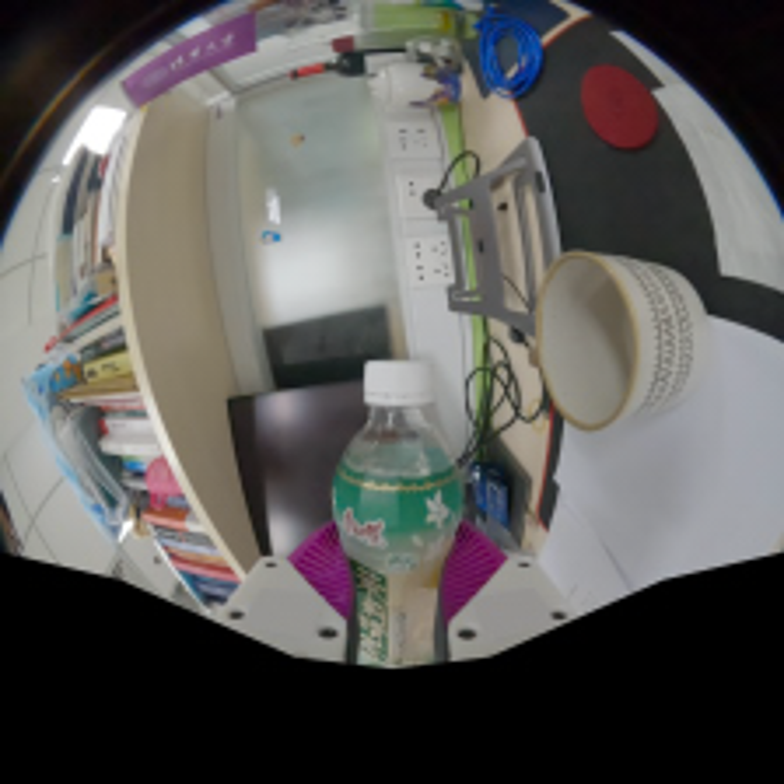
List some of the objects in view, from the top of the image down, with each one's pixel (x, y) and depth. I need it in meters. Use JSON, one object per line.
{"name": "white power outlet", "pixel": [407, 138], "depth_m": 0.378}
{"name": "white power outlet", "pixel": [411, 187], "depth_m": 0.413}
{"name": "white power outlet", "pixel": [428, 257], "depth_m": 0.454}
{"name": "white ceramic mug", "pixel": [617, 337], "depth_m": 0.167}
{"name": "black monitor", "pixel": [288, 442], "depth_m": 0.480}
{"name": "book", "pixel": [169, 516], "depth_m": 0.432}
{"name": "book", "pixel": [162, 537], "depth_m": 0.444}
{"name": "white paper", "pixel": [572, 554], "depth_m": 0.267}

